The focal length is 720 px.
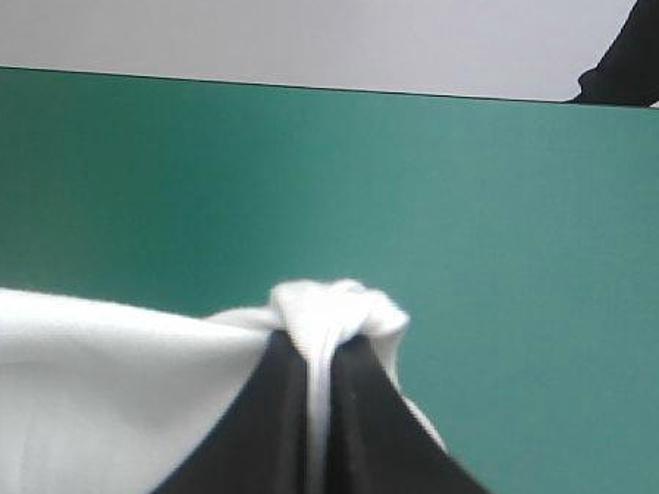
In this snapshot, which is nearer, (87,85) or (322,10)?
(87,85)

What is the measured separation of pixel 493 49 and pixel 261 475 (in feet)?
5.53

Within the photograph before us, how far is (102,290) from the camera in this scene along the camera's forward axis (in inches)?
22.72

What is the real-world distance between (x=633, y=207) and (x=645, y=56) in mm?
739

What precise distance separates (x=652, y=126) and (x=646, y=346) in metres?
0.20

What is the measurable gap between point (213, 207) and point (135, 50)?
50.72 inches

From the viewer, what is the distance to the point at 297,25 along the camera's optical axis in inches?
68.69

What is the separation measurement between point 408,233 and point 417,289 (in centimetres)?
4.9

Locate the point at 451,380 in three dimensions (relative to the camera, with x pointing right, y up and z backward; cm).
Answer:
(8.7, -9.5, -53.1)

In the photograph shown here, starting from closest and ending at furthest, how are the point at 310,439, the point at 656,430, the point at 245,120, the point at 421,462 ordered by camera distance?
the point at 421,462
the point at 310,439
the point at 656,430
the point at 245,120

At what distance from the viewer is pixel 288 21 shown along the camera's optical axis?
5.751 ft

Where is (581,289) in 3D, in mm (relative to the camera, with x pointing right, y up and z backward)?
(190, -31, -560)

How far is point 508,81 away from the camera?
1.60 metres

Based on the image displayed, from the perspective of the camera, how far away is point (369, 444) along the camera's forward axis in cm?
8.5

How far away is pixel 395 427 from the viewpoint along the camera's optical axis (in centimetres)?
8.9

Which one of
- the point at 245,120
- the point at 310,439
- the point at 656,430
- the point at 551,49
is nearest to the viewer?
the point at 310,439

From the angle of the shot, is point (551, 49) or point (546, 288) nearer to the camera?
point (546, 288)

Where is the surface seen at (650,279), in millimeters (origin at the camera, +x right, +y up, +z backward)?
(242, -23, -560)

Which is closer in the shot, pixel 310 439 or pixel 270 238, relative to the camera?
pixel 310 439

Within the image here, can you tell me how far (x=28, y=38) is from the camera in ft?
5.95

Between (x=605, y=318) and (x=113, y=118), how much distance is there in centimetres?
45.7

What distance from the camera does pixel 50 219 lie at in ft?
2.02

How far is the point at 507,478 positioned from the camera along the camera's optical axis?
1.628 feet
